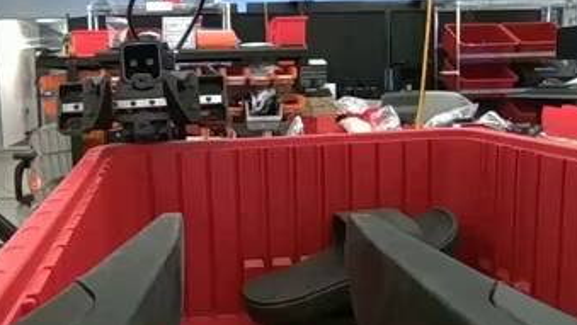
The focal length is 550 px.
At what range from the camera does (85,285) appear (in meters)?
0.07

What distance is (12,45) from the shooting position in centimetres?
552.7

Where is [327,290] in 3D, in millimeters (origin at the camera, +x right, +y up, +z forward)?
(33, -115, 512)

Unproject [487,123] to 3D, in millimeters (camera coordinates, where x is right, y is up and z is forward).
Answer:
(939, 191, 2797)

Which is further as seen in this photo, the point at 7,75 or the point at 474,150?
the point at 7,75

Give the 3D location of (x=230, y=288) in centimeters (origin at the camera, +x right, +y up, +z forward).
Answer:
(-6.6, -14.0, 61.8)

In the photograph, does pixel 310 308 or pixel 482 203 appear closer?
pixel 310 308

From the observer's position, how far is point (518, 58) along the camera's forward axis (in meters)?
4.88

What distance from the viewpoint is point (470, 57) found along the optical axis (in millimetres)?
4818

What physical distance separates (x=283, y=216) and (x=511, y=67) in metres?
4.80

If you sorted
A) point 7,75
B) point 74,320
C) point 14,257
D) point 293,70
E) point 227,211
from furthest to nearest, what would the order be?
point 7,75 > point 293,70 > point 227,211 > point 14,257 > point 74,320

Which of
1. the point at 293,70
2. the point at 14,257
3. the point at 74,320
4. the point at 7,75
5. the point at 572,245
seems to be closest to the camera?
the point at 74,320

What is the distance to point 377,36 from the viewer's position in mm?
5233

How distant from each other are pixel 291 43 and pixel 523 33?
324.0 cm

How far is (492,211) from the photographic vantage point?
60.7cm

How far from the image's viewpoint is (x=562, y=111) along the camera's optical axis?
2869 millimetres

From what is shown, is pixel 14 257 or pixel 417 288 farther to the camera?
pixel 14 257

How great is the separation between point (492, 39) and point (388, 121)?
2520mm

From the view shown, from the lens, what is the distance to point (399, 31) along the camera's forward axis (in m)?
5.28

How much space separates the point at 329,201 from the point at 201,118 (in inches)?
6.69

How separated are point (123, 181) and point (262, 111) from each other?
6.015ft

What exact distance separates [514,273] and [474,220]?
8.0cm

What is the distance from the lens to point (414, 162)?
644mm
